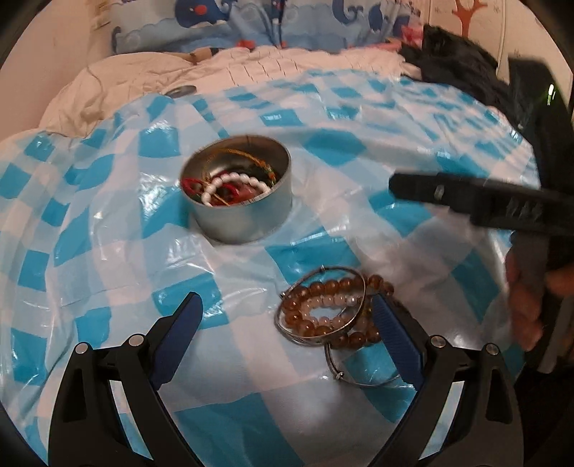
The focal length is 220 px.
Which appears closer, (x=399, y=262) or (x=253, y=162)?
(x=399, y=262)

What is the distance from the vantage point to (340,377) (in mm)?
109

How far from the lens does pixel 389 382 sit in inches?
4.05

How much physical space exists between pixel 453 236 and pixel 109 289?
1.071ft

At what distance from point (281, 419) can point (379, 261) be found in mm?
135

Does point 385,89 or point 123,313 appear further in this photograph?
point 385,89

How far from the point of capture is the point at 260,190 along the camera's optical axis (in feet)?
0.69

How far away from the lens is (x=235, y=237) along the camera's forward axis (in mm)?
183

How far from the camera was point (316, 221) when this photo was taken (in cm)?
19.3

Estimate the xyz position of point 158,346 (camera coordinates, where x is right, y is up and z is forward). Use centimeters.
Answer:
(-4.8, -4.3, 6.6)

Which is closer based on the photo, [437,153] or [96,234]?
[96,234]

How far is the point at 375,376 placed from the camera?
10.8 centimetres

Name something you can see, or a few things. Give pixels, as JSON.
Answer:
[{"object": "amber bead bracelet", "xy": [315, 312]}, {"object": "white bead bracelet", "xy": [233, 183]}]

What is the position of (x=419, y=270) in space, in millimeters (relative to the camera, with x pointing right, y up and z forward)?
(109, -29, 154)

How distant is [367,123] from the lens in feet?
0.91

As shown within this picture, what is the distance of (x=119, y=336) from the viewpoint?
0.12 m

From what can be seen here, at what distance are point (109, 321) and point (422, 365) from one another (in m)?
0.22

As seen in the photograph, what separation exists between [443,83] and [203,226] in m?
0.94
